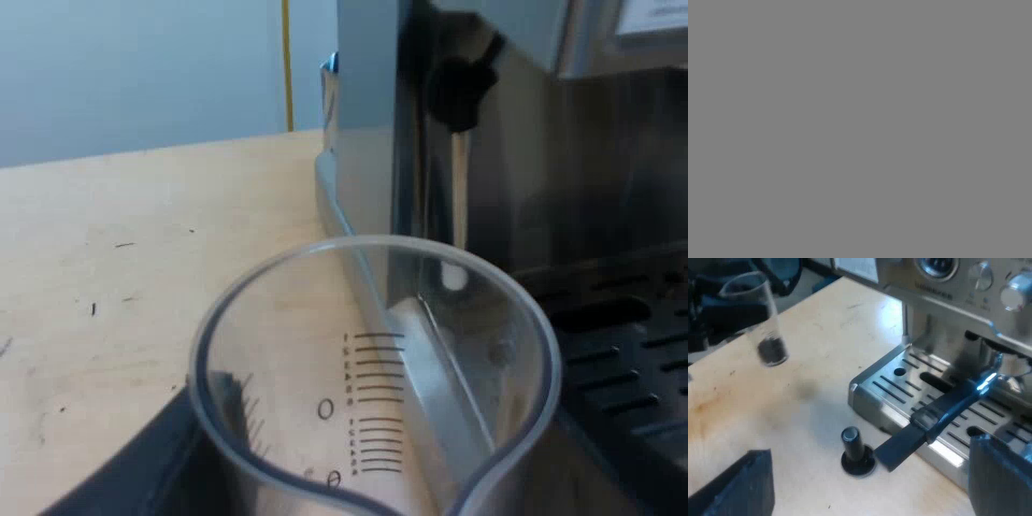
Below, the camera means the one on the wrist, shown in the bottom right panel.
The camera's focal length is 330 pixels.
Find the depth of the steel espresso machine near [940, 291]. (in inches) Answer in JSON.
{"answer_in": 10.1}

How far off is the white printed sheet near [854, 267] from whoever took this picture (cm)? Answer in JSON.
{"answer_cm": 32.9}

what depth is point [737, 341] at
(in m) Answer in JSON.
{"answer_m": 0.721}

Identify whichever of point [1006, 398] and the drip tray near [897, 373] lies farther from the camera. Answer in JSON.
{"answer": "drip tray near [897, 373]"}

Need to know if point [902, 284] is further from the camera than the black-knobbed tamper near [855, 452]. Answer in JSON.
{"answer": false}

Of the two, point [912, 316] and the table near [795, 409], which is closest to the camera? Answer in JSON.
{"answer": "point [912, 316]"}

